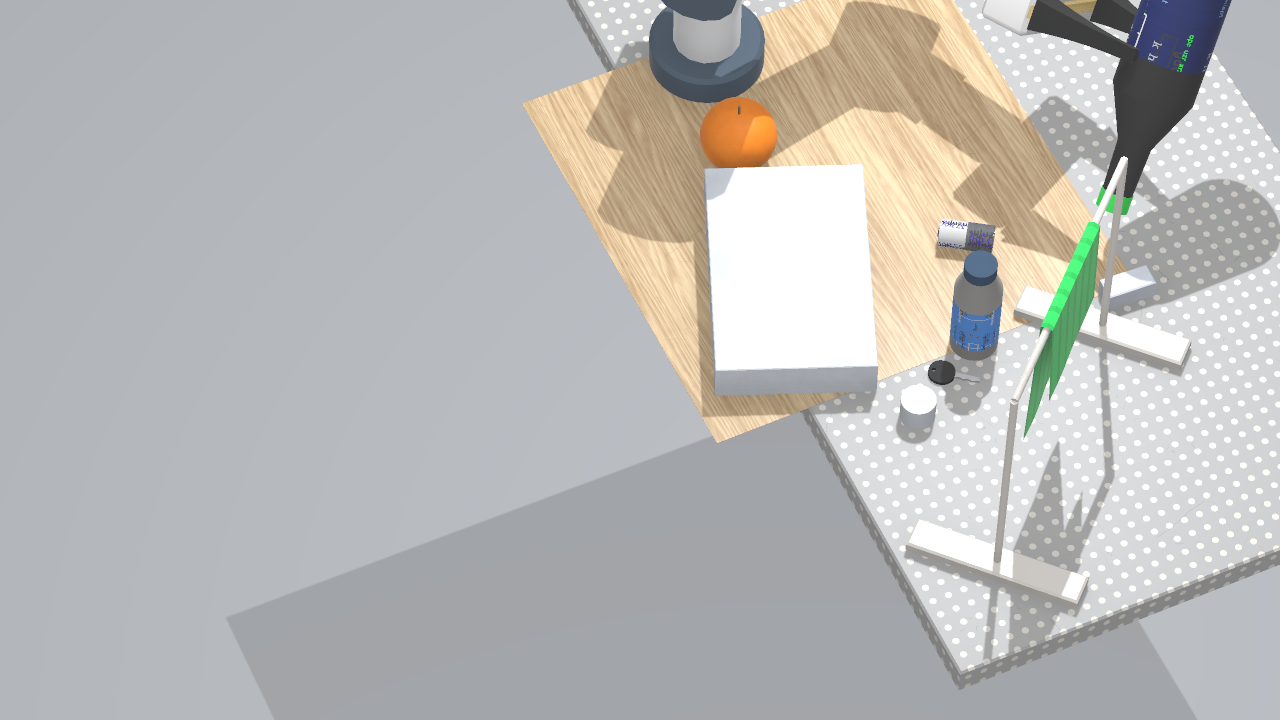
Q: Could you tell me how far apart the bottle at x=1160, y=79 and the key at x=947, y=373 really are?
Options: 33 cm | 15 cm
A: 33 cm
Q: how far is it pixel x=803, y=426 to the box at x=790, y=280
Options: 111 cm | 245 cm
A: 111 cm
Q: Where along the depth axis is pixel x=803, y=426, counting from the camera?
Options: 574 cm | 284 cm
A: 574 cm
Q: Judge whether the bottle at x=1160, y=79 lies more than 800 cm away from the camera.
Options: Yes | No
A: No
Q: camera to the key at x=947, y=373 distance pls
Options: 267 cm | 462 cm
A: 462 cm
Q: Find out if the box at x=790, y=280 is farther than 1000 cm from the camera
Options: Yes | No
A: No
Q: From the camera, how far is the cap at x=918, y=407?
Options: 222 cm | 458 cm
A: 458 cm
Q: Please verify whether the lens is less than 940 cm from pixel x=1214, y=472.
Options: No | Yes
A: Yes
